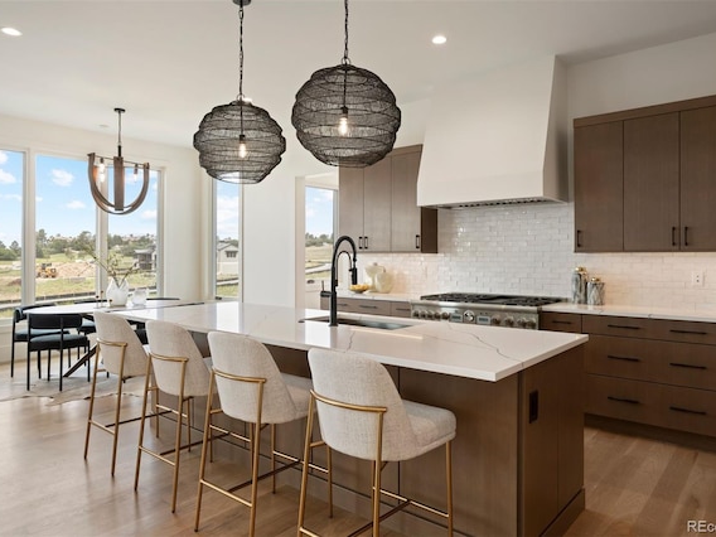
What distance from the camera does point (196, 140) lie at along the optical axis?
3.23m

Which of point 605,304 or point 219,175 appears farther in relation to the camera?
point 605,304

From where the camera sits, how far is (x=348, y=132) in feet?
8.39

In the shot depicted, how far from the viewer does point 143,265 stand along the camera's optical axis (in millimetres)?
7724

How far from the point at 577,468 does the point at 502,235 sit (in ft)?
9.14

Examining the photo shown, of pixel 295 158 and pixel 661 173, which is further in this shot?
pixel 295 158

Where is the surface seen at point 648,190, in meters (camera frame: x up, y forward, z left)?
(0.59, 3.90, -2.21)

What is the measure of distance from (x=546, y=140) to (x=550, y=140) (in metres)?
0.08

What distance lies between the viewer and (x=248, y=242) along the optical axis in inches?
302

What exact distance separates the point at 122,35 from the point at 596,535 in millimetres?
4489

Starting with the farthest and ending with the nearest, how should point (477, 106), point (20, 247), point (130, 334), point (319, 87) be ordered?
point (20, 247) → point (477, 106) → point (130, 334) → point (319, 87)

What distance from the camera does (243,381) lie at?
2.31m

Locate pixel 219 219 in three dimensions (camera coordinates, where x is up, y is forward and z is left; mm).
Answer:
(768, 8205, 2183)

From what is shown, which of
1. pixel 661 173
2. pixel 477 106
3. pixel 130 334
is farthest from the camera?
pixel 477 106

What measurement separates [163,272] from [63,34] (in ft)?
14.4

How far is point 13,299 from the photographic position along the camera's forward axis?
20.9ft

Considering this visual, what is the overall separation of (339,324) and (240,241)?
4853 mm

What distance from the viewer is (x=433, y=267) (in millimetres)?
5617

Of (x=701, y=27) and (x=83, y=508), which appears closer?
(x=83, y=508)

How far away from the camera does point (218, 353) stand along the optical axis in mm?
2434

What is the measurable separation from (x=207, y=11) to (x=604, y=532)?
3900 millimetres

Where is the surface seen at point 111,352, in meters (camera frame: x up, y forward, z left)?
(-0.53, 3.29, 1.56)

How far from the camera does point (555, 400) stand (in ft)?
7.76
